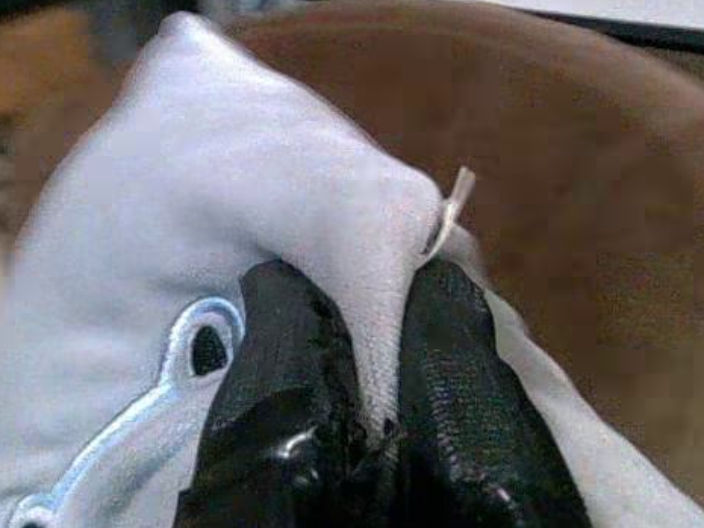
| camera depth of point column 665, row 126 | 49.4cm. |
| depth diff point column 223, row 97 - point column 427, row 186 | 6.0cm. |
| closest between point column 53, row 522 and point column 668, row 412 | Point column 53, row 522. |
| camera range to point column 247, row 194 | 9.9cm. |
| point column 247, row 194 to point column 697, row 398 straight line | 36.7cm. |
